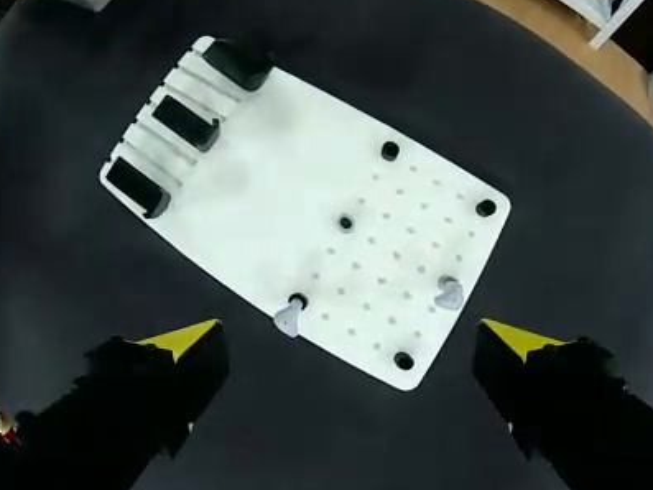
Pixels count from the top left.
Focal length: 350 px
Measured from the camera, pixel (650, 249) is 22.3 cm away.
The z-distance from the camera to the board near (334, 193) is 23.8 cm.
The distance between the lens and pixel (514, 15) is 105.6 cm.
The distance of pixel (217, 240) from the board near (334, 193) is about 8.9 cm.
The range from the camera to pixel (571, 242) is 22.9 cm.
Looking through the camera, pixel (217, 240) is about 23.9 cm away.
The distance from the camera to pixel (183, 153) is 24.6 cm.
